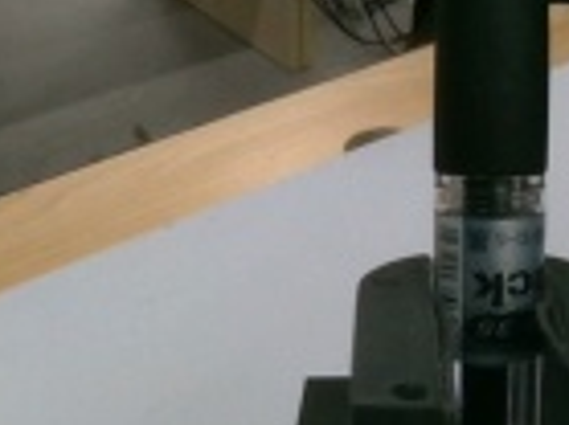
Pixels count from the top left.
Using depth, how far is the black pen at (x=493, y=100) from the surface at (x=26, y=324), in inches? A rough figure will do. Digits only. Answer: 13
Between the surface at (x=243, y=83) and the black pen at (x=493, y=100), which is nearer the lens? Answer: black pen at (x=493, y=100)
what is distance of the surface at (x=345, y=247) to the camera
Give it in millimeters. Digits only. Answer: 409
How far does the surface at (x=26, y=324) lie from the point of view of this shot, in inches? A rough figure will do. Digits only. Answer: 15
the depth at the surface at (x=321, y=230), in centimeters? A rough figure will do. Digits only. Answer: 42
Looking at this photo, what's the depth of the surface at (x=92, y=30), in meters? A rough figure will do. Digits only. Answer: 1.95
